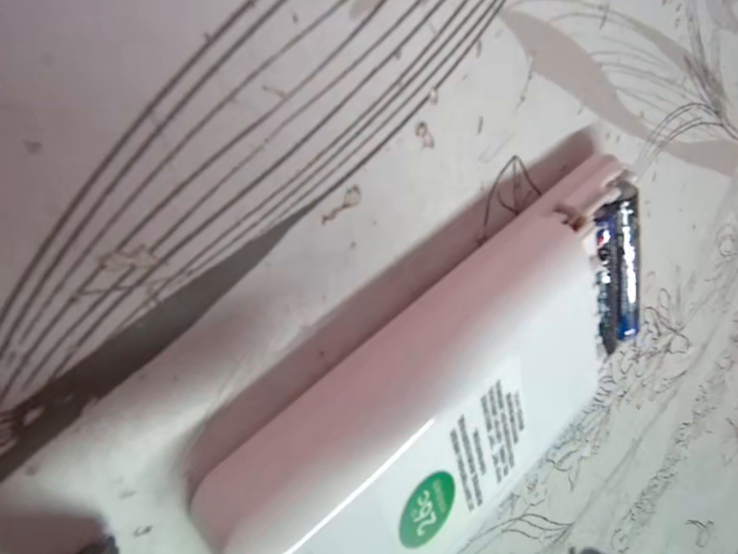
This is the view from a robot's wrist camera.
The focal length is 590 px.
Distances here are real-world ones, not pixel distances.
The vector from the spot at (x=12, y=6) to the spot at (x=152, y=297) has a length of 4 centimetres.
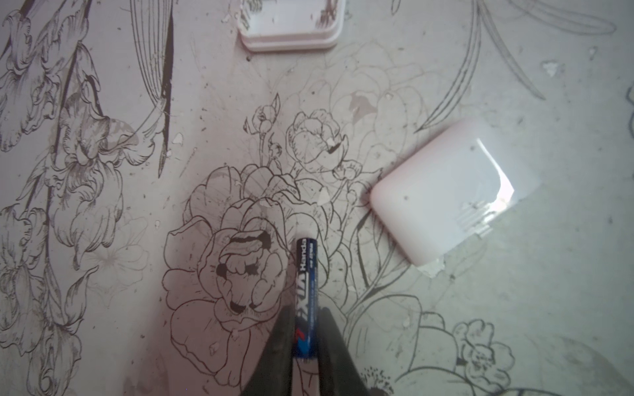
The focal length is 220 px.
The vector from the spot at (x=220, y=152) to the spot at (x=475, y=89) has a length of 13 centimetres.
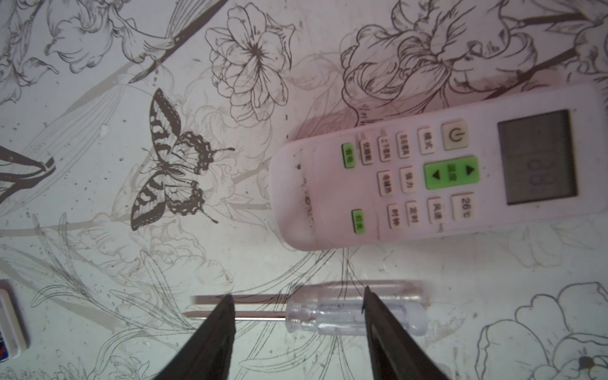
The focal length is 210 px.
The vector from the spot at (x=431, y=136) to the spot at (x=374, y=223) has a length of 5 centimetres.
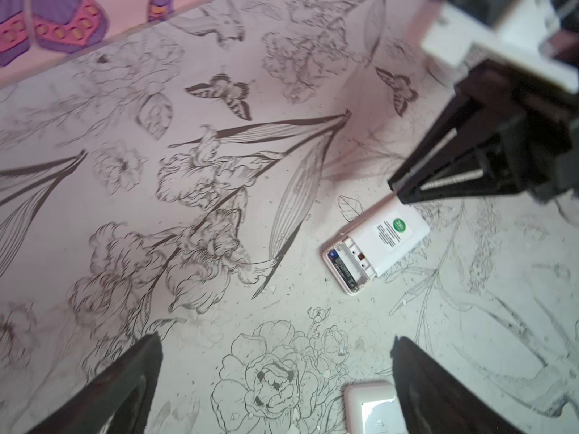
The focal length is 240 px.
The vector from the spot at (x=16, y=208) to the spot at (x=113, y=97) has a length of 16 centimetres.
